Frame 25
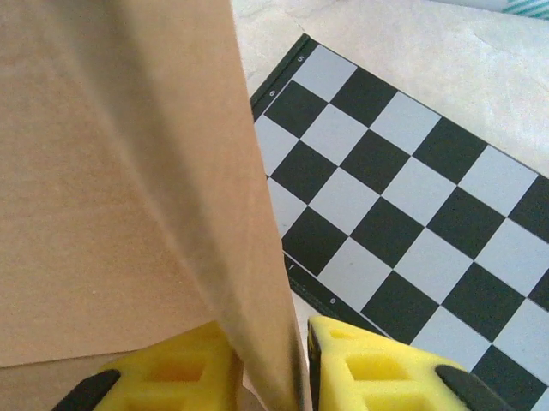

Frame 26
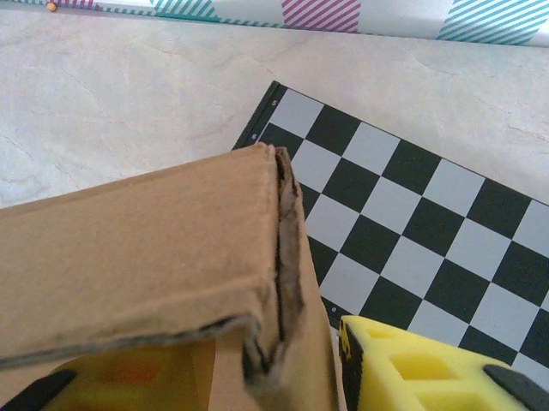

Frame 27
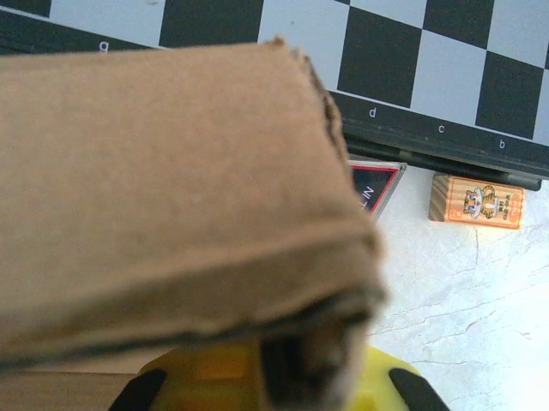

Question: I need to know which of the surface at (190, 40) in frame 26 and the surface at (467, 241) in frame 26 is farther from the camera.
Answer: Looks like the surface at (190, 40) in frame 26.

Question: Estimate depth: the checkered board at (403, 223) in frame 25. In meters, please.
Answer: Maybe 0.251 m.

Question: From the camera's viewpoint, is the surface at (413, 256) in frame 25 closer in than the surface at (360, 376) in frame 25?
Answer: Nope

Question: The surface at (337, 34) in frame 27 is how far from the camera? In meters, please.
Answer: Around 0.153 m.

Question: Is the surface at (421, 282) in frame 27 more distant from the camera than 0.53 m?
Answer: Nope

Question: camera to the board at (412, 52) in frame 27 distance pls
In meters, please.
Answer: About 0.163 m from the camera.

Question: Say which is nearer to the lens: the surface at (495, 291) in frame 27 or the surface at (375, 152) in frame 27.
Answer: The surface at (375, 152) in frame 27.

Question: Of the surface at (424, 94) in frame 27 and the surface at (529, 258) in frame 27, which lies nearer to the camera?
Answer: The surface at (424, 94) in frame 27 sits closer.

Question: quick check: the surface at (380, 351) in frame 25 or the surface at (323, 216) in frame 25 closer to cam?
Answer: The surface at (380, 351) in frame 25 is closer to the camera.

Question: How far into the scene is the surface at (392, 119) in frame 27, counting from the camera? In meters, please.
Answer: Somewhere near 0.162 m.

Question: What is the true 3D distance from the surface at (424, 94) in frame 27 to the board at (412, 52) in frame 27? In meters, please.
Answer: Straight line: 0.021 m.

